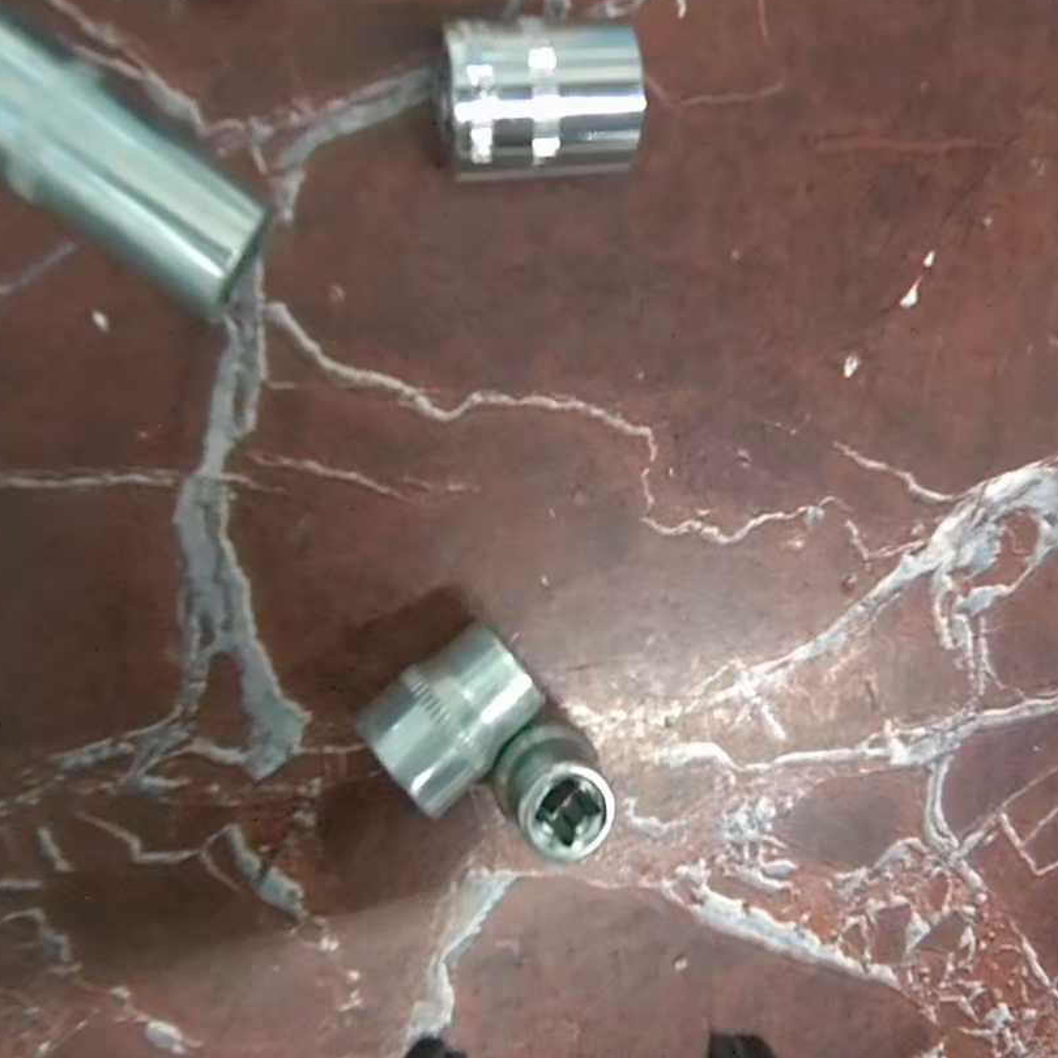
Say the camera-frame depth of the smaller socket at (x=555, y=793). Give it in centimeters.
Somewhere near 12.2 centimeters.

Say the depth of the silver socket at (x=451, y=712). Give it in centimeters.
Somewhere near 12.0 centimeters.

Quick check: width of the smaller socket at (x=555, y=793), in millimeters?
Around 18 millimeters across.

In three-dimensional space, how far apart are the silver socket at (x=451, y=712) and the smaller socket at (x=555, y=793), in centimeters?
Roughly 1.8 centimeters.

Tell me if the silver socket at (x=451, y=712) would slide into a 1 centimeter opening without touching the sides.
no

